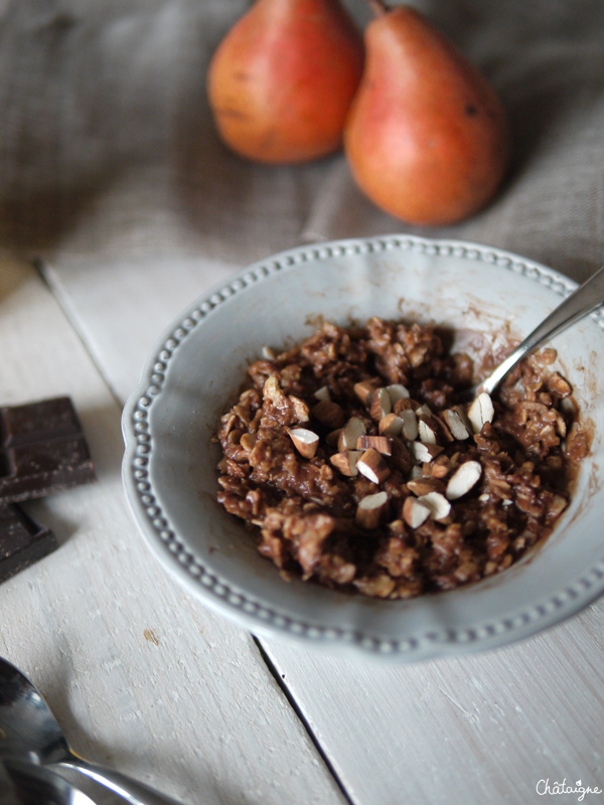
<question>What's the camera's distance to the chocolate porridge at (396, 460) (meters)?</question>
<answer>Approx. 0.287 meters.</answer>
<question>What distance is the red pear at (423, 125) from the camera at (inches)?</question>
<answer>Approx. 14.5 inches.</answer>
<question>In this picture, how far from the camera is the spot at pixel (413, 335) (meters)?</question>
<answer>Approx. 0.316 meters.</answer>
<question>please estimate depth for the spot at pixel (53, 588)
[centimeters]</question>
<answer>Approx. 31.1 centimeters.</answer>
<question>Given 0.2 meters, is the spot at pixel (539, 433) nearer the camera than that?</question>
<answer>No.</answer>
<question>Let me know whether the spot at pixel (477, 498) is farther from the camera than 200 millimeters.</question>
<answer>Yes.</answer>
